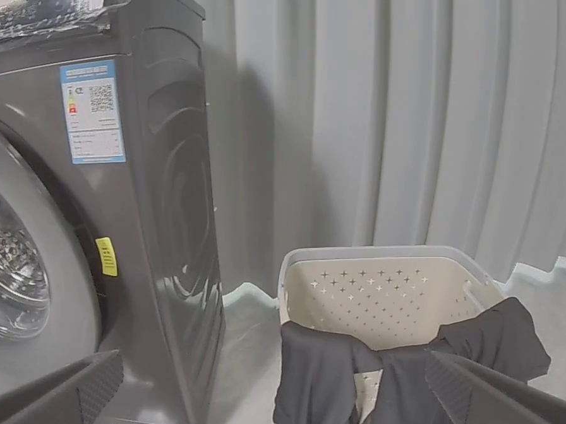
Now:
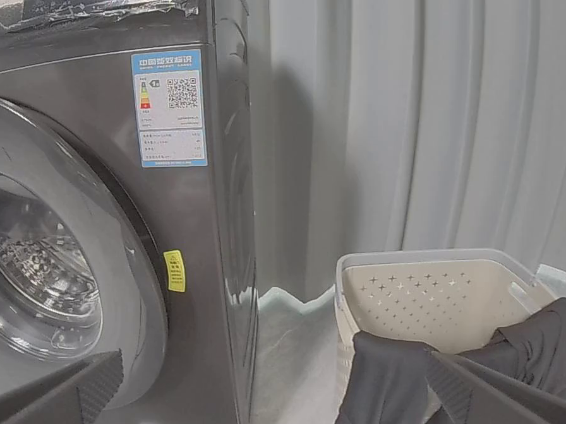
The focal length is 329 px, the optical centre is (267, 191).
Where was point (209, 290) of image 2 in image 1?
[137, 275]
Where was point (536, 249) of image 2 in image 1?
[511, 248]
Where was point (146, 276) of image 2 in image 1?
[79, 261]
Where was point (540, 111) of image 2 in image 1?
[513, 108]
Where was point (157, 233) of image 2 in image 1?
[89, 223]
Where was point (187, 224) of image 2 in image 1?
[113, 214]
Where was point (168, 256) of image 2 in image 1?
[100, 243]
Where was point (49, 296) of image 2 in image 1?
[14, 280]
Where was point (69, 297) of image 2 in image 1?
[32, 282]
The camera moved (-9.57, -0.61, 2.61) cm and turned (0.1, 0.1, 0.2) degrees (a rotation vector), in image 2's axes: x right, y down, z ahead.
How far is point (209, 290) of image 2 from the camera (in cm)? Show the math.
Match in image 1: (137, 275)
Lens distortion: too large to triangulate
Depth by eye ≈ 36.1 cm
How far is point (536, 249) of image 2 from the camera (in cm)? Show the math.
Match in image 1: (511, 248)
Lens distortion: too large to triangulate
Depth by eye ≈ 92.2 cm
